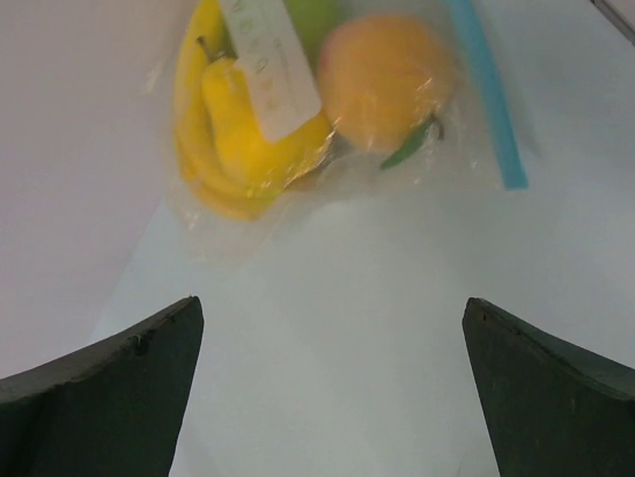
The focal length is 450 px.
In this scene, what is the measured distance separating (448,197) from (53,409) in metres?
0.280

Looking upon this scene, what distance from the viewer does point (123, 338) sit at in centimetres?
10.8

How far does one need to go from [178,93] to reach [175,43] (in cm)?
7.0

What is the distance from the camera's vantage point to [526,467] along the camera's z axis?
0.098 meters

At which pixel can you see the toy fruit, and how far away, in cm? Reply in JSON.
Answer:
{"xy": [383, 80], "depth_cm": 25.6}

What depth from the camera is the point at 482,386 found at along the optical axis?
12.9cm

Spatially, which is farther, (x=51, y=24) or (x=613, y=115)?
(x=51, y=24)

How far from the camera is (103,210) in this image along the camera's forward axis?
0.509 meters

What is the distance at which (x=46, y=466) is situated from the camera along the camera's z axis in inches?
2.80

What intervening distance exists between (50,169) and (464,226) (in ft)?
1.192

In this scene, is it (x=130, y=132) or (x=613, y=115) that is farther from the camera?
(x=130, y=132)

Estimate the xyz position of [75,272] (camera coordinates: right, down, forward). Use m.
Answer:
(-0.307, 0.044, 0.583)

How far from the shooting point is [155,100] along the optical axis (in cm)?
41.7

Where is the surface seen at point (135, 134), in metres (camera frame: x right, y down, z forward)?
(-0.173, -0.098, 0.440)

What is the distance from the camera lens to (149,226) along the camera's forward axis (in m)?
0.586

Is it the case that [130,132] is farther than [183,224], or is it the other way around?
[183,224]

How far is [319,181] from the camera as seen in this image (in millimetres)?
316

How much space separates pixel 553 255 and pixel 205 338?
0.403 meters
